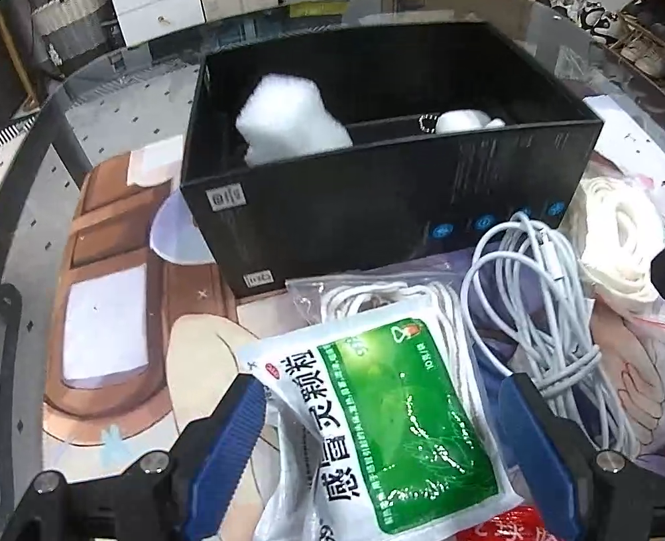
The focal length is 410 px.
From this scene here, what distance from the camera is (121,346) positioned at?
0.181 meters

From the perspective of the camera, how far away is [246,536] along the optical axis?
0.129 m

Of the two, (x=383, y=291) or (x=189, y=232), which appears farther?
(x=189, y=232)

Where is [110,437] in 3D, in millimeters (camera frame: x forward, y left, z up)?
(155, 103, -74)

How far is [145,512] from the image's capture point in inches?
2.34

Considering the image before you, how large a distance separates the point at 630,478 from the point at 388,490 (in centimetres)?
6.5

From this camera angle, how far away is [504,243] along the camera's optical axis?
0.166 meters

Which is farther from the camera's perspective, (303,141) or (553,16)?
(553,16)

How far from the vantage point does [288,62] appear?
0.695 feet

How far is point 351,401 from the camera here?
11.4cm

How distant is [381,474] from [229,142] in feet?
0.608

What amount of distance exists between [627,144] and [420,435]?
276 millimetres

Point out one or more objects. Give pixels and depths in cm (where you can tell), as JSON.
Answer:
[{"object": "black open box", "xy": [386, 190], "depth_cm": 15.2}, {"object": "small white plush toy", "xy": [462, 121]}, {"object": "white foam roll", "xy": [290, 120], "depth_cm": 12.8}, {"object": "green-and-white sachet pack", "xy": [399, 429], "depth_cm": 11.1}]

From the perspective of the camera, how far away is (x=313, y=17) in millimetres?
462

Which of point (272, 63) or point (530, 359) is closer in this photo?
point (530, 359)

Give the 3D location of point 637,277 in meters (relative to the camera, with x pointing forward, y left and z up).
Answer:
(0.157, -0.147, -0.003)

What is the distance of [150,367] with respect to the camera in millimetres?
174

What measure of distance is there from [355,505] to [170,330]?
124 millimetres
